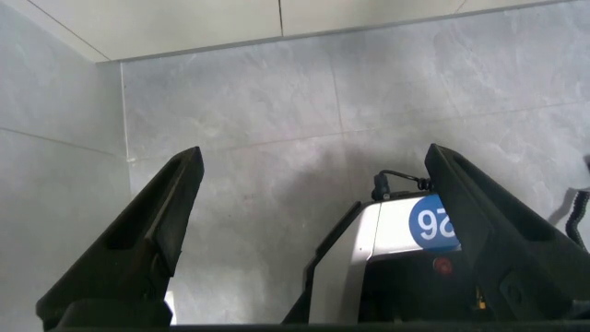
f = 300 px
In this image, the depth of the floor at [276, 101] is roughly 75.0 cm.
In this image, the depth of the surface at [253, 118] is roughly 74.7 cm.
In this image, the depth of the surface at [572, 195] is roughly 73.3 cm.
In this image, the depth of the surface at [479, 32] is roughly 76.5 cm.
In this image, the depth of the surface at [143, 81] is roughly 75.1 cm.
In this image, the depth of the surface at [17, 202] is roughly 44.6 cm.
